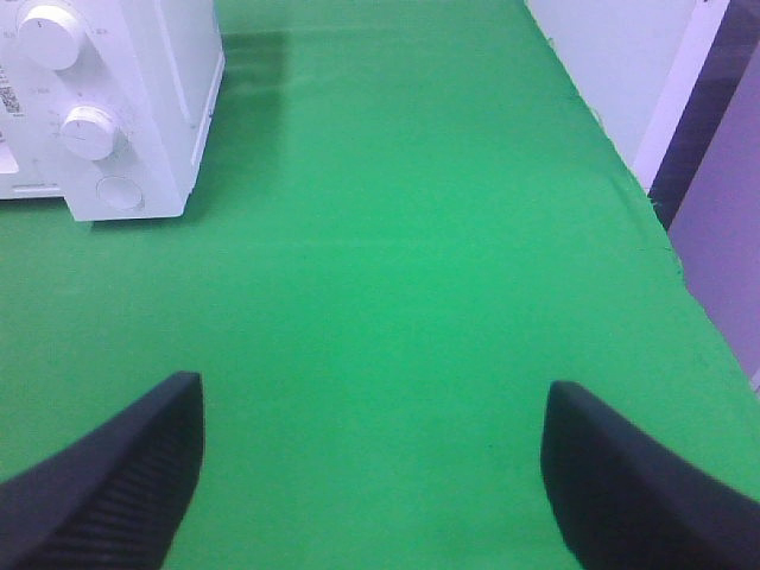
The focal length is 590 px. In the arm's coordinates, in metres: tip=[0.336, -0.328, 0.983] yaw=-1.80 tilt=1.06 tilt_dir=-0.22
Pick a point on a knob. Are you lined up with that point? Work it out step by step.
Knob: pixel (90, 131)
Spot straight below the gripper: below the image
Error right in the image ≈ -0.207 m
Error up in the image ≈ 0.303 m
Image right, in the arm's axes = (cos(yaw), sin(yaw)) = (cos(-1.80), sin(-1.80)) = (-0.227, -0.974)
Image up, in the arm's axes = (-sin(yaw), cos(yaw)) = (0.974, -0.227)
Move = error right · image right + error up · image up = -0.207 · (-0.227, -0.974) + 0.303 · (0.974, -0.227) = (0.342, 0.133) m
New position = tip + move = (0.336, -0.328) + (0.342, 0.133) = (0.678, -0.195) m
Distance to move = √(0.342² + 0.133²) = 0.367 m
Lined up (within 0.02 m)? 0.367 ≥ 0.02, so no
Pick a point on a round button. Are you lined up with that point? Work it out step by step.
Round button: pixel (120, 192)
Spot straight below the gripper: below the image
Error right in the image ≈ -0.210 m
Error up in the image ≈ 0.311 m
Image right, in the arm's axes = (cos(yaw), sin(yaw)) = (cos(-1.80), sin(-1.80)) = (-0.227, -0.974)
Image up, in the arm's axes = (-sin(yaw), cos(yaw)) = (0.974, -0.227)
Move = error right · image right + error up · image up = -0.210 · (-0.227, -0.974) + 0.311 · (0.974, -0.227) = (0.351, 0.134) m
New position = tip + move = (0.336, -0.328) + (0.351, 0.134) = (0.687, -0.194) m
Distance to move = √(0.351² + 0.134²) = 0.376 m
Lined up (within 0.02 m)? 0.376 ≥ 0.02, so no
